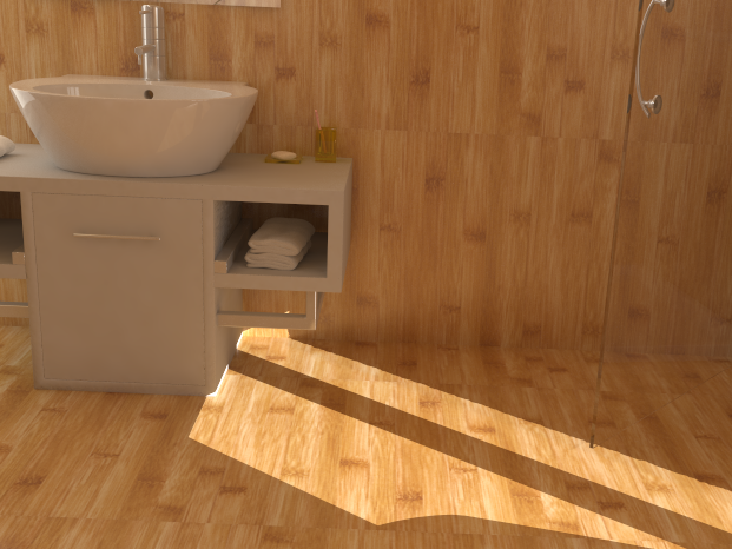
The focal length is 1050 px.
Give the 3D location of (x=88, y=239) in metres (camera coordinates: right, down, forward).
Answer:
(-0.70, -0.09, 2.68)

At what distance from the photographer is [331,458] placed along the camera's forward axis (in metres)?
2.45

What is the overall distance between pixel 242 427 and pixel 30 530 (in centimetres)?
64

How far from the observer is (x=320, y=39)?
3.01 m

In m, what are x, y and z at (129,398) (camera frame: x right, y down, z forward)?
(-0.62, 0.33, 2.76)

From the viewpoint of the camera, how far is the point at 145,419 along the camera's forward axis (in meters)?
2.63

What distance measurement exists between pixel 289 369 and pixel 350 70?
877 millimetres

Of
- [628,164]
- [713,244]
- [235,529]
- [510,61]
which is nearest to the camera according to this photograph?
[235,529]

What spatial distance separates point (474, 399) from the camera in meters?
2.82

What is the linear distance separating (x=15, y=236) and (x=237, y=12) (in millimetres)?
888

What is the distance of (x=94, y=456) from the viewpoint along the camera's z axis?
2.42 meters

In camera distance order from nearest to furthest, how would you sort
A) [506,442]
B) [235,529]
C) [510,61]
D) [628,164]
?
[235,529] < [628,164] < [506,442] < [510,61]

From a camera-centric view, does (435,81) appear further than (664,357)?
Yes

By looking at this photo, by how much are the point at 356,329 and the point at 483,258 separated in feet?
1.48

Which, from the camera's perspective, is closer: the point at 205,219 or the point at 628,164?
the point at 628,164

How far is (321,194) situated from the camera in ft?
8.63

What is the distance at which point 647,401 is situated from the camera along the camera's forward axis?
2670 millimetres

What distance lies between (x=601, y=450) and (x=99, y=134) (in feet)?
4.78

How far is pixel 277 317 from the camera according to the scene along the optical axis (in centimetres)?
275

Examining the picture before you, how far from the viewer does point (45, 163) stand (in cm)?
283

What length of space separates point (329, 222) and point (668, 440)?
1.02 metres

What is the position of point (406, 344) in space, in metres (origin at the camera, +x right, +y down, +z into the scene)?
(0.12, 0.22, 3.24)

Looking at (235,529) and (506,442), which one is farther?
(506,442)
